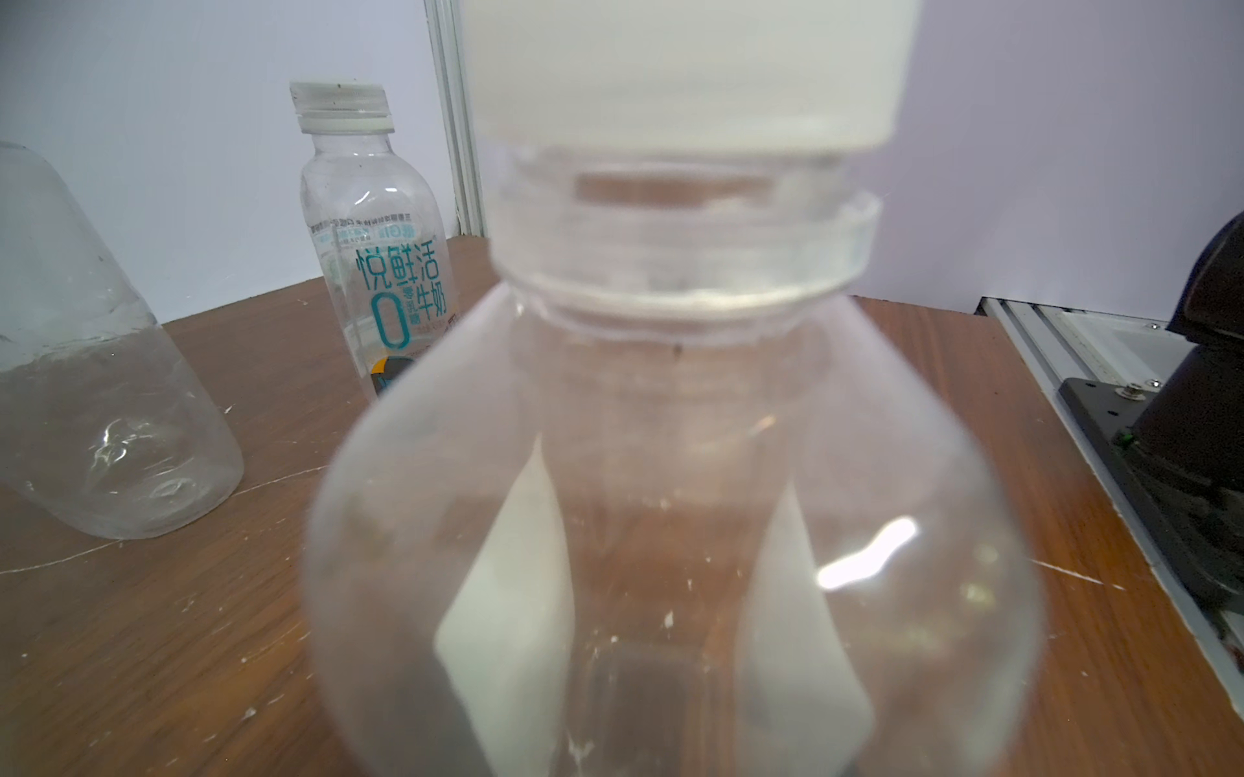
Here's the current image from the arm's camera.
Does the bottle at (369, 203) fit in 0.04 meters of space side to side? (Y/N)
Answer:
N
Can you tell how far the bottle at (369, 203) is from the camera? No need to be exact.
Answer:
about 0.21 meters
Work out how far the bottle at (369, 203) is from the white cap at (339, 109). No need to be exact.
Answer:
about 0.04 meters
